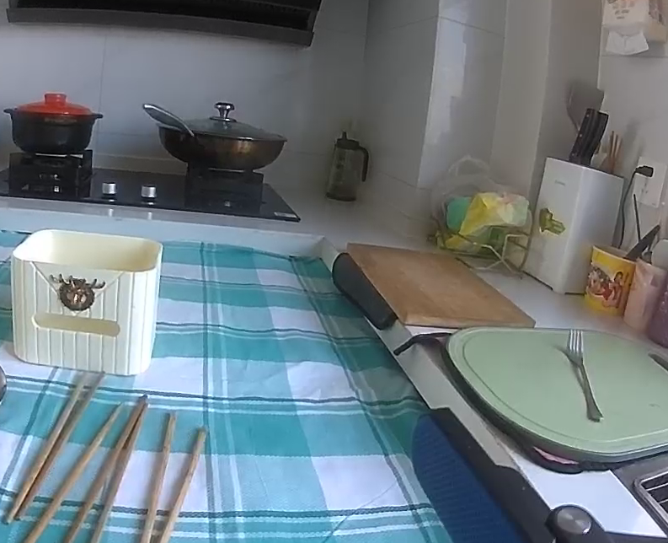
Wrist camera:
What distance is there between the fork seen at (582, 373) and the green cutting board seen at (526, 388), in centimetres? 11.3 cm
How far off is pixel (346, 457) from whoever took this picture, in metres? 0.487 m
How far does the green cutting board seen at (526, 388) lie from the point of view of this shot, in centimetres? 53.0 cm
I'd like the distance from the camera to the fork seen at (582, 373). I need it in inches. 22.9 in
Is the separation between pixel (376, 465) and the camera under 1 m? yep
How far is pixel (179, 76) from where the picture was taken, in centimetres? 140.1 cm
